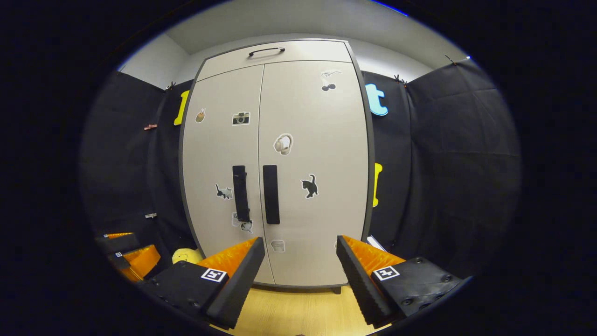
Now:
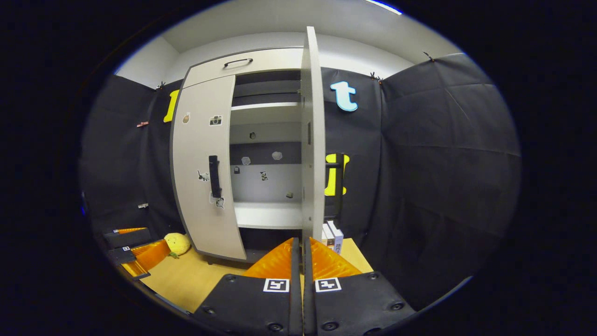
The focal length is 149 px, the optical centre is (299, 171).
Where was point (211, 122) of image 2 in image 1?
[235, 121]
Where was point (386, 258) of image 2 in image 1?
hidden
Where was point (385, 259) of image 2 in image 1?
hidden
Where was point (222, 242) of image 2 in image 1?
hidden
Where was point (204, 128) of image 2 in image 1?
[225, 128]
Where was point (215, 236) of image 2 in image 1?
hidden
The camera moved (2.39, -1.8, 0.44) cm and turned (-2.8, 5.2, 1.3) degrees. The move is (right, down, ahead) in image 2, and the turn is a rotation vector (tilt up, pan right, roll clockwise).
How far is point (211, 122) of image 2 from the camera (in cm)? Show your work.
Match in image 1: (235, 121)
Lens distortion: too large to triangulate
Depth ≈ 41.5 cm
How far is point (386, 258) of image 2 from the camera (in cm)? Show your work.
Match in image 1: hidden, so can't triangulate
Depth ≈ 81.1 cm
